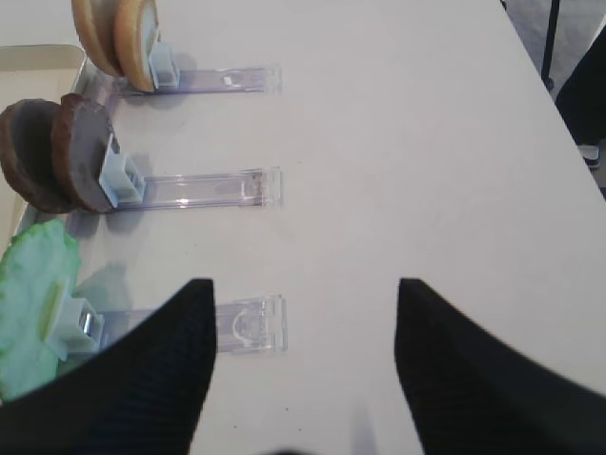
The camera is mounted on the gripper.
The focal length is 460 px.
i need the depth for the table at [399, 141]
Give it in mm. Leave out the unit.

406

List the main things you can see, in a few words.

White table, clear strips with white blocks, tan and brown discs, green ruffled item, cream tray, dark gripper fingers

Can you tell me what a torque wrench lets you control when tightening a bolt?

How much turning force is applied

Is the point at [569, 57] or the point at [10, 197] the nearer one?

point at [10, 197]

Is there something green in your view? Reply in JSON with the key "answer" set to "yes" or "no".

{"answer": "yes"}

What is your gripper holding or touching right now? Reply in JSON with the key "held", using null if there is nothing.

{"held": null}

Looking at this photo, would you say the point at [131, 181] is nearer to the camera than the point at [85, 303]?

nope

